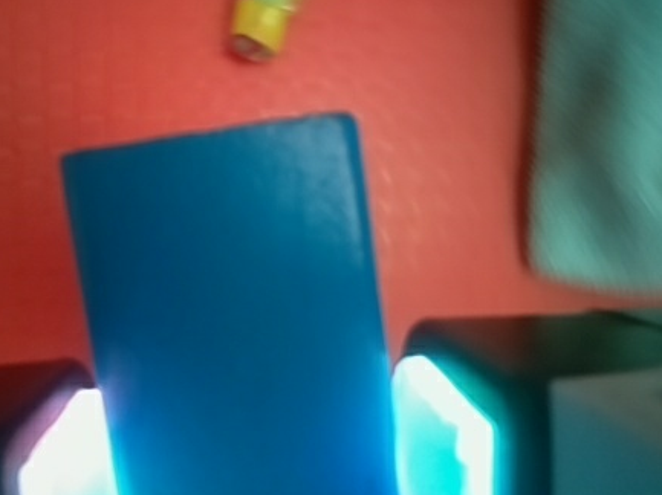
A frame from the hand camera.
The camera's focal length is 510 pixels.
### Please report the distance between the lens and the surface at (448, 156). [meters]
0.142

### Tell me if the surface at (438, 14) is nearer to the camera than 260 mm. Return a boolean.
True

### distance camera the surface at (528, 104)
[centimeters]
14.5

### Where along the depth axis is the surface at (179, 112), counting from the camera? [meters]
0.126

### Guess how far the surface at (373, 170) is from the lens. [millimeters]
138

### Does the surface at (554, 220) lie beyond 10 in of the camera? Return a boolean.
False

